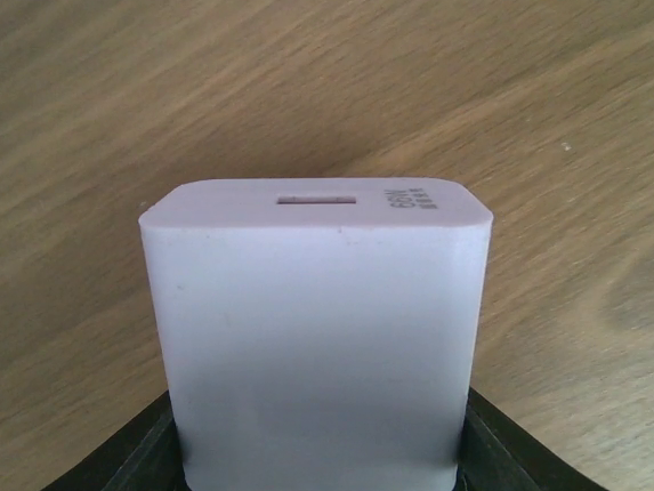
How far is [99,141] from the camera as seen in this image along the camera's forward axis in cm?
10.4

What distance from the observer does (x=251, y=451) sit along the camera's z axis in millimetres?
73

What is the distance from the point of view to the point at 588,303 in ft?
0.324

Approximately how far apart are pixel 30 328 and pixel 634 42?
152mm

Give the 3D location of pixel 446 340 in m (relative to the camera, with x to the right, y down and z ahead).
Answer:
(0.018, 0.014, 0.066)

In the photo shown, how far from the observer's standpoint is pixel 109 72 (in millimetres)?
104

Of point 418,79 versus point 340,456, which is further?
point 418,79

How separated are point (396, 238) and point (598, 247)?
2.43 inches

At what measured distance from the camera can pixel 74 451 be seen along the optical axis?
107 mm

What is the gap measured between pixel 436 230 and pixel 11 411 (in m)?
0.113

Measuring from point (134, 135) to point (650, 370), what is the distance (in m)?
0.128

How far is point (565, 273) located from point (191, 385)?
0.265 feet

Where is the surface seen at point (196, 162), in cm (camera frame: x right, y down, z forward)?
(-3.0, -1.9, 10.3)

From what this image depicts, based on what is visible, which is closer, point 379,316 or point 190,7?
point 379,316

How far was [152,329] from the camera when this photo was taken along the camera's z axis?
105mm

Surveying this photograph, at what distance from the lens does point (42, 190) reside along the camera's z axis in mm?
106

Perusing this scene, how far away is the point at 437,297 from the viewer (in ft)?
0.210

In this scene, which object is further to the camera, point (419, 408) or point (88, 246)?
point (88, 246)

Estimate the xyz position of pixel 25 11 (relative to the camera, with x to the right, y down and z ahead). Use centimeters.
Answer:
(-7.2, -5.5, 10.5)

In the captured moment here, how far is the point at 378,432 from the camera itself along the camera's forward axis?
0.071 metres

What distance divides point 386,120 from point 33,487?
0.406ft
